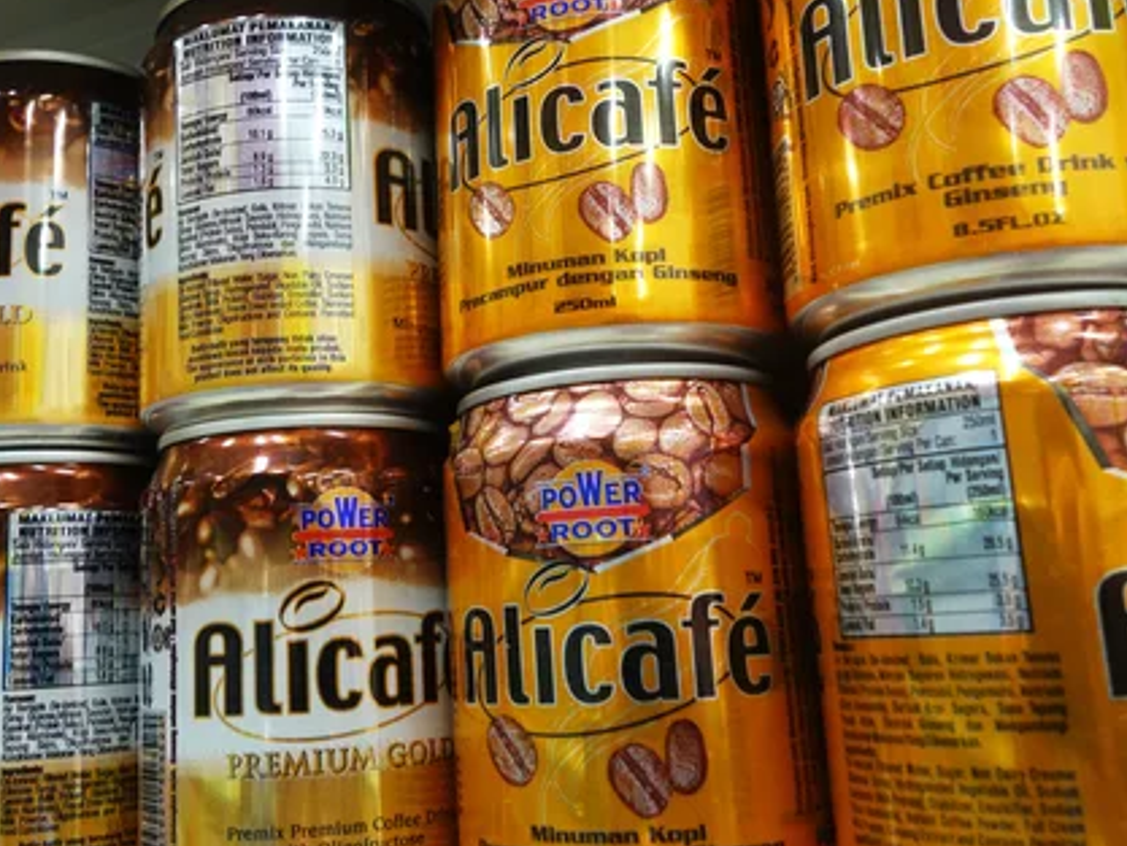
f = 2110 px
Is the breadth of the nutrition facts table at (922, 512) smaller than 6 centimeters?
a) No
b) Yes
b
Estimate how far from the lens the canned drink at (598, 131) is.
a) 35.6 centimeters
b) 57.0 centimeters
a
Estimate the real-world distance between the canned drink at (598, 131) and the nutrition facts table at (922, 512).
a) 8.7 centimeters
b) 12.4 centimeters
a
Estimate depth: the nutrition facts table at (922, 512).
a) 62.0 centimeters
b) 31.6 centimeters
b
